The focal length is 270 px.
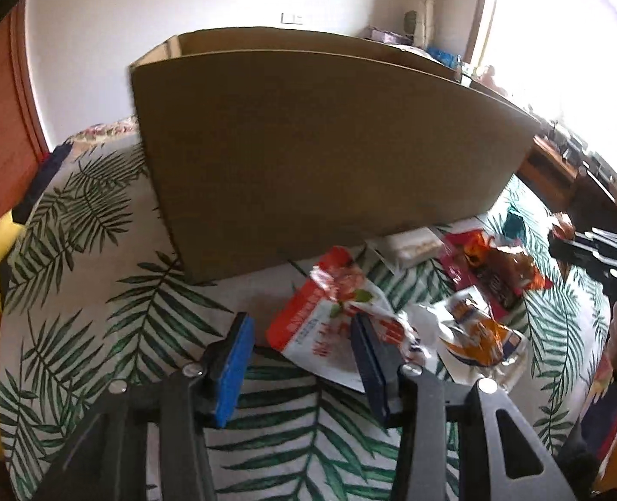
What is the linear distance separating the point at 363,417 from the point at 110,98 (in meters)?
2.156

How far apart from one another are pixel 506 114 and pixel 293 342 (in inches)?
7.90

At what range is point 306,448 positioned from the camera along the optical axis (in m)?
0.099

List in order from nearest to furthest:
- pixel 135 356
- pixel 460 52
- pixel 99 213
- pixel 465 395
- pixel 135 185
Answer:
pixel 465 395 → pixel 135 356 → pixel 99 213 → pixel 135 185 → pixel 460 52

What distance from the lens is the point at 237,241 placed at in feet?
0.435

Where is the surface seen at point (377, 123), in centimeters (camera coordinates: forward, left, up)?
(10.4, -3.1, 5.6)

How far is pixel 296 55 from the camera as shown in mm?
69

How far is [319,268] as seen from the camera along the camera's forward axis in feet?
0.464

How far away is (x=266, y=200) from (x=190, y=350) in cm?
8.8

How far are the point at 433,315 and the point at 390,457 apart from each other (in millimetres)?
86

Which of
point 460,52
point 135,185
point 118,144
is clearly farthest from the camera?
point 460,52

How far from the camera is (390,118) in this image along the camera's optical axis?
0.339ft

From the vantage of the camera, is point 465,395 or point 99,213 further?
point 99,213

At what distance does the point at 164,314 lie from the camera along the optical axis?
13.3 cm

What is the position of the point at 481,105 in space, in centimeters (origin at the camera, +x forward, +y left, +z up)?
(11.3, -10.2, 8.5)

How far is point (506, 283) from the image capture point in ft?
0.519

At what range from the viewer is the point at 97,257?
0.148 metres

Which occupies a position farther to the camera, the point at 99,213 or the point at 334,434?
the point at 99,213

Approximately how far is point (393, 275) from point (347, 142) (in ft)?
0.335

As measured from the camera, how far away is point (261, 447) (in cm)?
9.7

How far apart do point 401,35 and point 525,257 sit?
7.267 feet

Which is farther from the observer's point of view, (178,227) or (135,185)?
(135,185)

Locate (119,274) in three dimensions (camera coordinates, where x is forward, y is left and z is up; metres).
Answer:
(0.143, 0.126, -0.016)
